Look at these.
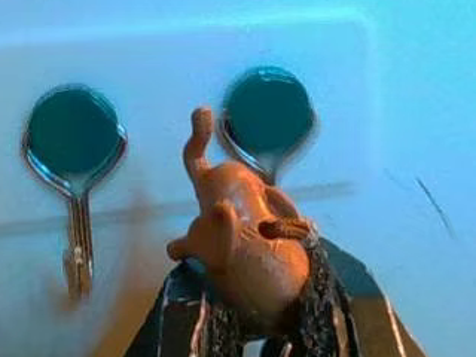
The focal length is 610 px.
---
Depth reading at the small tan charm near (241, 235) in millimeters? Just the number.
92
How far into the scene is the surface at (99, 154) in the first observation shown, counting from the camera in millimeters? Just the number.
136
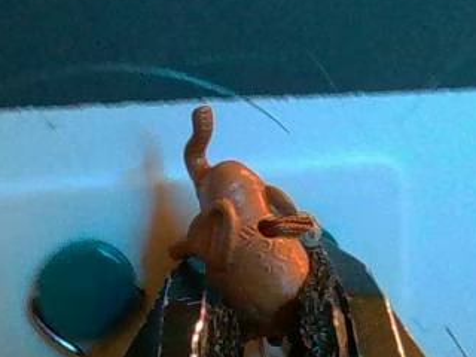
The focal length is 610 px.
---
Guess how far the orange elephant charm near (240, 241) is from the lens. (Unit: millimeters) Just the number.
90
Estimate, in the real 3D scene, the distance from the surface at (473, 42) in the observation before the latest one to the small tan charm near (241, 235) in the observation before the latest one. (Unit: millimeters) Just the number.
90
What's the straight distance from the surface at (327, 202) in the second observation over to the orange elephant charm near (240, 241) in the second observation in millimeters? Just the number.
49
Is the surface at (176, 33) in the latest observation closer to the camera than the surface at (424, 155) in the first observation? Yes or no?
Yes.
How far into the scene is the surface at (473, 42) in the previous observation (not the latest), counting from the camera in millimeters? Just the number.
149
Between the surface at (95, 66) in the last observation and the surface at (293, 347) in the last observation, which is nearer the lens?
surface at (293, 347) in the last observation
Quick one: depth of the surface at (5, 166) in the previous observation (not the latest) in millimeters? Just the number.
133
